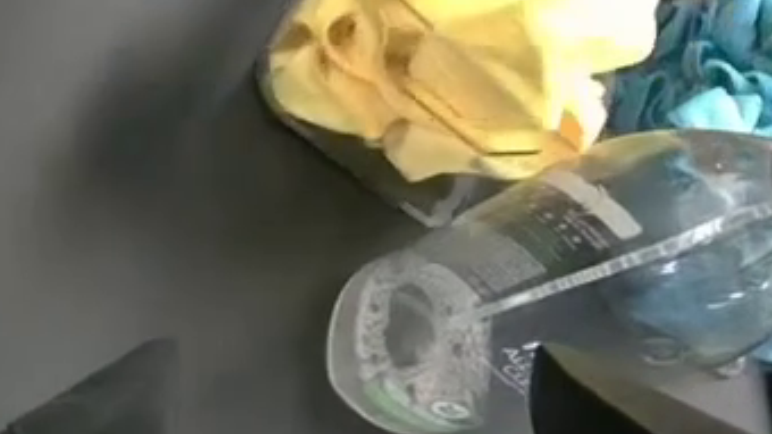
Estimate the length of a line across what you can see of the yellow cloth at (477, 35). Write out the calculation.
Actual span ≈ 15.0 cm
Edge pixels: (298, 8), (639, 60)
Span in pixels = √((639 − 298)² + (60 − 8)²) = 345 px
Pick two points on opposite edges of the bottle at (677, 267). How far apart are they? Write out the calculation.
Actual span ≈ 7.6 cm
Edge pixels: (645, 136), (702, 367)
Span in pixels = √((702 − 645)² + (367 − 136)²) = 238 px
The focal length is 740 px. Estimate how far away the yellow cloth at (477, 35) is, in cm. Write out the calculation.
Depth = focal length × actual span ÷ span in pixels = 740 × 15.0 ÷ 345 = 32.2 cm
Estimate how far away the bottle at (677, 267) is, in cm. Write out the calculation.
Depth = focal length × actual span ÷ span in pixels = 740 × 7.6 ÷ 238 = 23.6 cm
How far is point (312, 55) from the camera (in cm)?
33.1
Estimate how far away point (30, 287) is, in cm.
28.0
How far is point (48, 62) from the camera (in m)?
0.318
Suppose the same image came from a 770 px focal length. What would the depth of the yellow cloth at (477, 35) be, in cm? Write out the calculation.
Depth = focal length × actual span ÷ span in pixels = 770 × 15.0 ÷ 345 = 33.5 cm
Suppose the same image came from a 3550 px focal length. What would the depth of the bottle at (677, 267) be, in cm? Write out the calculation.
Depth = focal length × actual span ÷ span in pixels = 3550 × 7.6 ÷ 238 = 113.4 cm
